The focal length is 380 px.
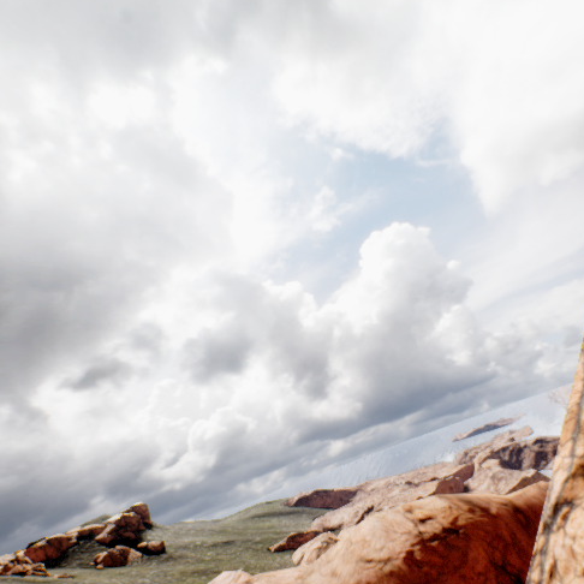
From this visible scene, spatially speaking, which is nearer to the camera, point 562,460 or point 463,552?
point 562,460

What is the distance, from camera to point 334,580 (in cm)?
1304

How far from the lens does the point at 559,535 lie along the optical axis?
7.29 metres

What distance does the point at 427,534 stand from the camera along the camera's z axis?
42.8 feet

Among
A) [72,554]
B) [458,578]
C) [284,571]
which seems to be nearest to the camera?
[458,578]

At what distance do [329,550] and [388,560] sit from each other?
3023 millimetres

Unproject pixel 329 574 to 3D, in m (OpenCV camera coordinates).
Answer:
(1.48, 10.65, 13.51)

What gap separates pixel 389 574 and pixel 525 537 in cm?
541

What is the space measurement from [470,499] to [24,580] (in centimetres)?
7374

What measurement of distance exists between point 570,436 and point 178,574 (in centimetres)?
8096

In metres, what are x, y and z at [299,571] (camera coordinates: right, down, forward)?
(0.43, 12.47, 16.16)

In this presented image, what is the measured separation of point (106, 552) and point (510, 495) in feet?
290

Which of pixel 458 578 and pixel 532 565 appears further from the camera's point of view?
pixel 458 578

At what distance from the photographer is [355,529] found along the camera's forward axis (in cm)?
1484

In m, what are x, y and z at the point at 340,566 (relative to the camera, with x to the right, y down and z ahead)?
(1.88, 10.33, 13.50)

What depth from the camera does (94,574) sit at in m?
67.2

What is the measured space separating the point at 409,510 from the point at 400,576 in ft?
9.31

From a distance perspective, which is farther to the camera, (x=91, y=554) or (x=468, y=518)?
(x=91, y=554)

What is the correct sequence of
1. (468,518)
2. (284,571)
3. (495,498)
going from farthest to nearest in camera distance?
(284,571) → (495,498) → (468,518)

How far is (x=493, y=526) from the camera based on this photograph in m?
12.8

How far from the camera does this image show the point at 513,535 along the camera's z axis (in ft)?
41.9

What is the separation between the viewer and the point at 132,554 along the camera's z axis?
78.3 metres

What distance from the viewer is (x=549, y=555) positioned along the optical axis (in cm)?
731
